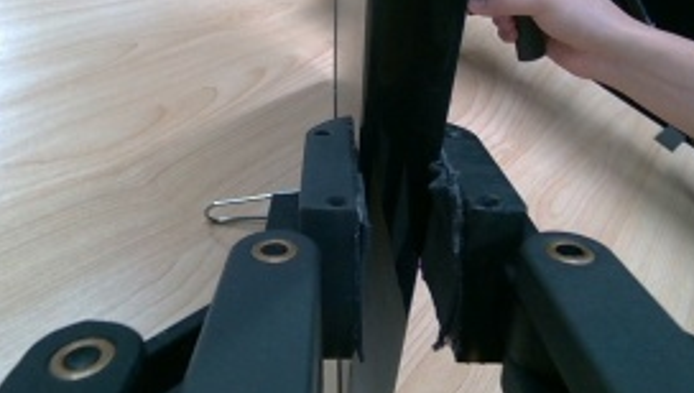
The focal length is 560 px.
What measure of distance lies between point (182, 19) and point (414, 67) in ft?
1.231

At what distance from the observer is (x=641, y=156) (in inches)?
20.01

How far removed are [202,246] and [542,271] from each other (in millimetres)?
236

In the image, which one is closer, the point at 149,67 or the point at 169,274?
the point at 169,274

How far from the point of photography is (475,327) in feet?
0.283

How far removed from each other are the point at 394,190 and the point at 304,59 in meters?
0.357

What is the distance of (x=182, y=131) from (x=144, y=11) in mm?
129

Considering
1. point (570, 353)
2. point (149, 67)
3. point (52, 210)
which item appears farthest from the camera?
point (149, 67)

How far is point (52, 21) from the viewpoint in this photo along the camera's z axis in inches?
14.10

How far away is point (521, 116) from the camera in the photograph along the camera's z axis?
1.591 feet

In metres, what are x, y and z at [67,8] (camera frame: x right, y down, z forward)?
(-0.196, -0.131, 0.373)

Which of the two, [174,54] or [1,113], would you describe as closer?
[1,113]

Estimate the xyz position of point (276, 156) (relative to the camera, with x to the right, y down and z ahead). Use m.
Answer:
(-0.044, -0.025, 0.348)

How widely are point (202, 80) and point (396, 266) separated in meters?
0.307

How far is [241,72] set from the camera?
393mm

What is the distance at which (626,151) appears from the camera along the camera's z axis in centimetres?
50.6

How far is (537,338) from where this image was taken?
3.01 inches

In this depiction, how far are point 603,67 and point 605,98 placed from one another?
5.51 inches

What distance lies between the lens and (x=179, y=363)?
0.238 feet

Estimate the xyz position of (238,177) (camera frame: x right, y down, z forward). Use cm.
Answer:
(-6.4, -1.2, 32.6)

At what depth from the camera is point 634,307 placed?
0.065m

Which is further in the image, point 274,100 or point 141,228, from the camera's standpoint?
point 274,100

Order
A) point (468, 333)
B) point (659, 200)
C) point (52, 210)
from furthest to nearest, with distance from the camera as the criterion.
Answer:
point (659, 200) → point (52, 210) → point (468, 333)
